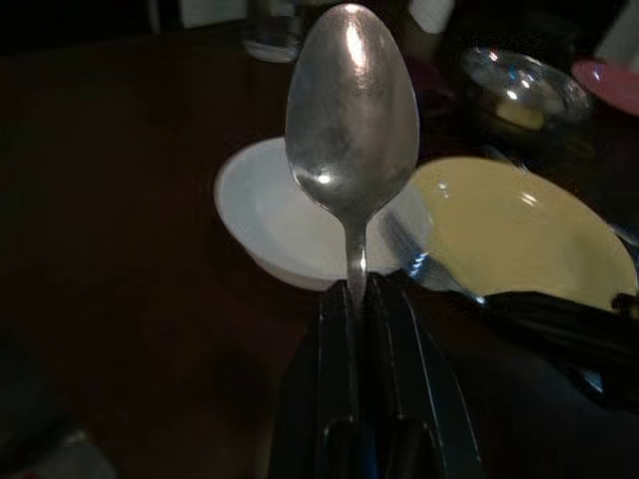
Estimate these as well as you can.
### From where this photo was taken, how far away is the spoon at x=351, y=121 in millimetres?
115 mm

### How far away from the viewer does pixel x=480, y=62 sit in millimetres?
519 mm

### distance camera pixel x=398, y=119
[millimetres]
119 mm

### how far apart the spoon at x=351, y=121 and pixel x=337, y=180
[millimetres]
17 mm

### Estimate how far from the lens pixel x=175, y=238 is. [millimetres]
302 mm

